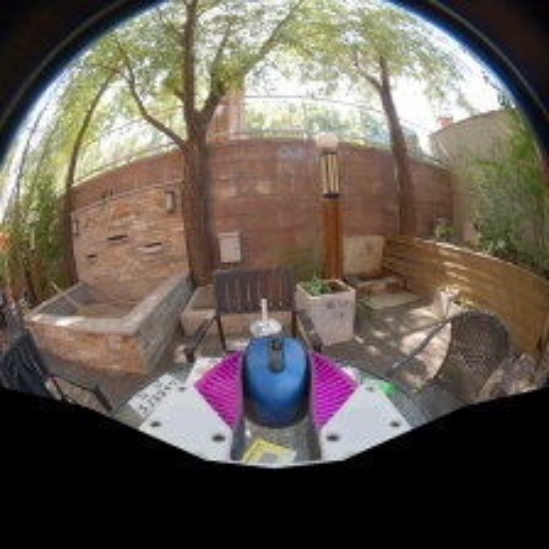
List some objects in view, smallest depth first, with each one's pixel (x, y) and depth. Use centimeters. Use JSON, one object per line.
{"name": "white printed paper", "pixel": [148, 400], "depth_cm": 41.8}
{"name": "green object", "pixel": [383, 386], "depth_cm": 43.1}
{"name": "white printed paper", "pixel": [202, 366], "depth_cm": 58.9}
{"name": "clear glass ashtray", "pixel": [258, 329], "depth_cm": 60.6}
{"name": "black metal chair", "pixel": [236, 290], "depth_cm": 123.2}
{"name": "white square planter", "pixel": [332, 314], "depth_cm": 176.0}
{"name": "wooden lamp post", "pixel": [327, 143], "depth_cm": 190.2}
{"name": "white square planter", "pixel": [442, 300], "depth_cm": 190.5}
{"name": "white utility box", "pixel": [229, 243], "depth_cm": 315.4}

